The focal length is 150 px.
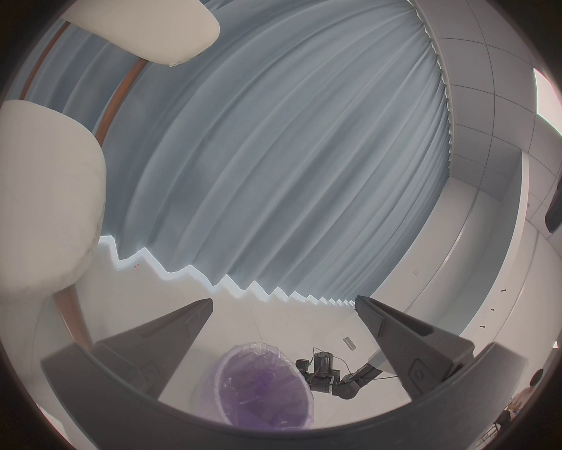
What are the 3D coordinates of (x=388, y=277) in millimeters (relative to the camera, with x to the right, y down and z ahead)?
(1681, 818, 1999)

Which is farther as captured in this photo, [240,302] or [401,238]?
[401,238]

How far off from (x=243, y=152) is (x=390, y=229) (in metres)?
1.41

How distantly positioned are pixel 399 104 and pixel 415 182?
762mm

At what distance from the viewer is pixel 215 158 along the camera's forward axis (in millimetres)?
444

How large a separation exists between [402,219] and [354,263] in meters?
0.71

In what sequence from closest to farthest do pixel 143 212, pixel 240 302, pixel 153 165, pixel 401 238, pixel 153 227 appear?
1. pixel 153 165
2. pixel 143 212
3. pixel 153 227
4. pixel 240 302
5. pixel 401 238

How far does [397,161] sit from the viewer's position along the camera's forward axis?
82.2 centimetres

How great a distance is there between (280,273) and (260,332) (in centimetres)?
33.8

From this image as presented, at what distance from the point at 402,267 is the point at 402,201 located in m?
1.43

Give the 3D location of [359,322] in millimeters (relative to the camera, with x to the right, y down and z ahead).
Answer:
(871, 1093, 1403)

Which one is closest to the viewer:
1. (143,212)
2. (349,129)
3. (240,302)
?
(143,212)

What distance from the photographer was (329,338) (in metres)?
0.87

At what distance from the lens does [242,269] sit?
743 mm

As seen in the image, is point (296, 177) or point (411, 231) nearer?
point (296, 177)

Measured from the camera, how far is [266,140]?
1.672 ft

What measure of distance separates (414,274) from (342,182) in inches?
86.56

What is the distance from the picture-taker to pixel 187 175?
0.45 meters

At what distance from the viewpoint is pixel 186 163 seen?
0.43 meters

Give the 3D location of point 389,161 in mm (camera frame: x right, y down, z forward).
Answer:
(707, -415, 814)

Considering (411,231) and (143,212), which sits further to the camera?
(411,231)

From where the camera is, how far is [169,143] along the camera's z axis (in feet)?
1.06

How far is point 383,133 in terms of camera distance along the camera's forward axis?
695 millimetres
